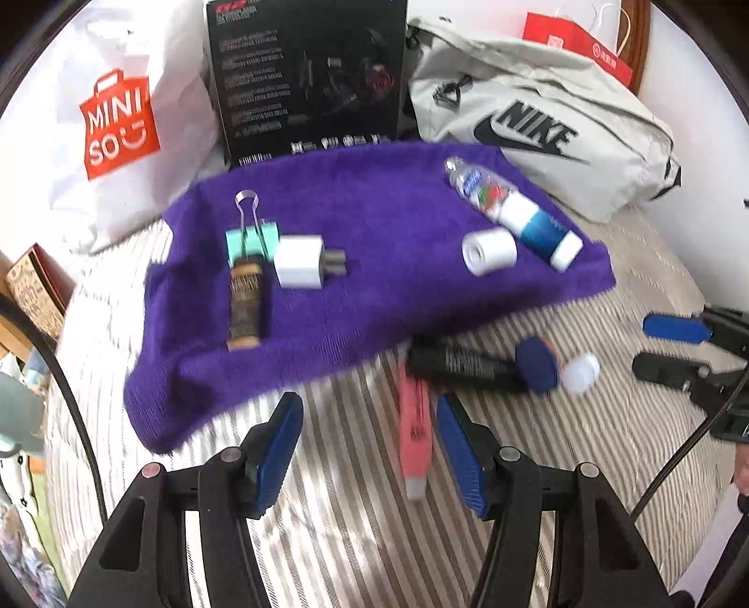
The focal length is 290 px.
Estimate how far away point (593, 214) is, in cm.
26.3
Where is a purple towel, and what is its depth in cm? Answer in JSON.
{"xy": [374, 224], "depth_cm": 22.8}
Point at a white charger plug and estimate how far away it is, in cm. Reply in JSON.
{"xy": [299, 261], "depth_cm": 17.0}
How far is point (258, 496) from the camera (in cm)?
6.3
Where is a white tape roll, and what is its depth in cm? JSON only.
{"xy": [489, 252], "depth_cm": 18.3}
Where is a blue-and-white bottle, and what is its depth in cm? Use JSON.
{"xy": [515, 210], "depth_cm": 21.3}
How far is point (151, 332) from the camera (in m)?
0.129
